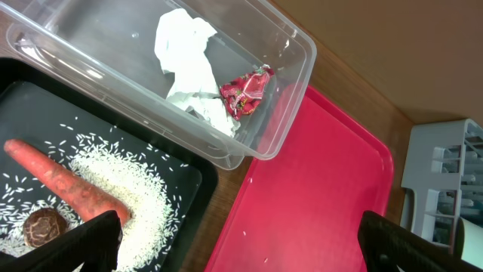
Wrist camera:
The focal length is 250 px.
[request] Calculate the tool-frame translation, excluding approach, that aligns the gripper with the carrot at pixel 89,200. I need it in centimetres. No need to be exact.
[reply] left 16 centimetres, down 10 centimetres
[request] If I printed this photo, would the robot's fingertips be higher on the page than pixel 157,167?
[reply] no
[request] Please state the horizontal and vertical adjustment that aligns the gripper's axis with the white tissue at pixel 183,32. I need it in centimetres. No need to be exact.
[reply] left 8 centimetres, up 5 centimetres
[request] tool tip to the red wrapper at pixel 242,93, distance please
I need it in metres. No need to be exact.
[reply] 0.28 metres
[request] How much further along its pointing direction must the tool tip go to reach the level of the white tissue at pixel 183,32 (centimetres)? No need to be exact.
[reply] 28 centimetres
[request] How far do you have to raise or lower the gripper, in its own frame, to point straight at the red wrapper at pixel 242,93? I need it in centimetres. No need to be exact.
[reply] down 3 centimetres
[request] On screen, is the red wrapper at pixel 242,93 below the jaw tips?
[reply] no
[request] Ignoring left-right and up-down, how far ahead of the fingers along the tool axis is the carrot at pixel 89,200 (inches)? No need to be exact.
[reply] 5 inches
